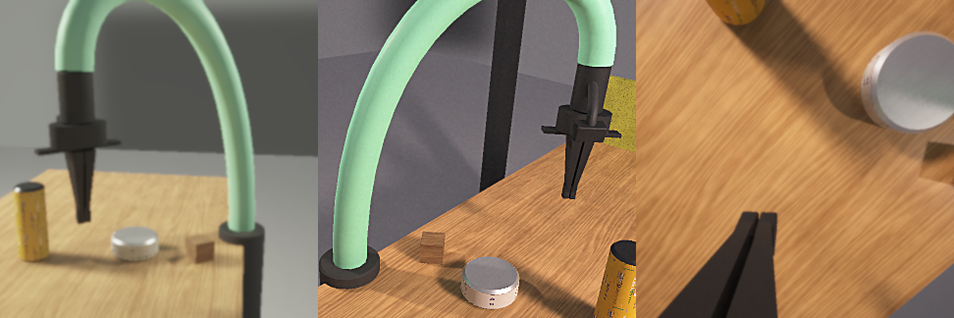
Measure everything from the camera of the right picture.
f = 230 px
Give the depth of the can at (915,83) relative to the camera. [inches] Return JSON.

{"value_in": 7.9}

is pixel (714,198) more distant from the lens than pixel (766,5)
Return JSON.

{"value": true}

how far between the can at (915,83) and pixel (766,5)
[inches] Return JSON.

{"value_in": 6.0}

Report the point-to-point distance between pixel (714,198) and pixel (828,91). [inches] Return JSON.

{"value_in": 6.5}

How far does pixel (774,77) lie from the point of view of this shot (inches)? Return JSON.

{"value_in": 9.0}

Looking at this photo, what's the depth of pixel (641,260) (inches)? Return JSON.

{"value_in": 10.3}

